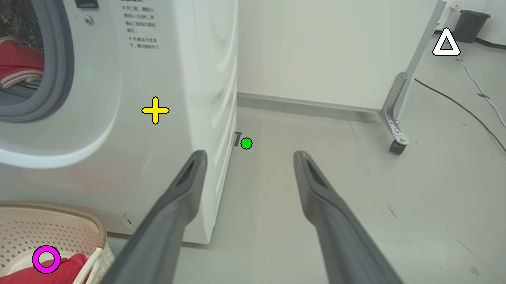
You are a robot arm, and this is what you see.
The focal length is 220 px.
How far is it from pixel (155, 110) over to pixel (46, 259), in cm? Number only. 44.9
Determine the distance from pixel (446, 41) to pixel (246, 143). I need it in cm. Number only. 249.6
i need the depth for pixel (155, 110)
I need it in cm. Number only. 25.6
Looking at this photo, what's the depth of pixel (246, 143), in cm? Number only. 77.6
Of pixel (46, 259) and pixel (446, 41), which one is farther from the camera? pixel (446, 41)
